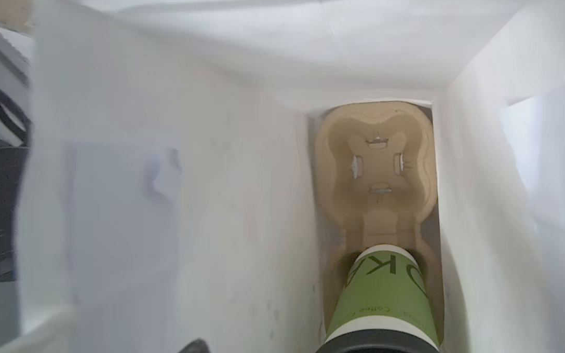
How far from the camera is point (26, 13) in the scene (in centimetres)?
36.0

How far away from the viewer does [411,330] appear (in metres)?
0.17

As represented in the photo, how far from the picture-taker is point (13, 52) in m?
0.42

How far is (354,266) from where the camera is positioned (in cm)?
26.0

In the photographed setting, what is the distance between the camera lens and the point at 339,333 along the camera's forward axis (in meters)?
0.18

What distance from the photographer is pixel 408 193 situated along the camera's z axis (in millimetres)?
256
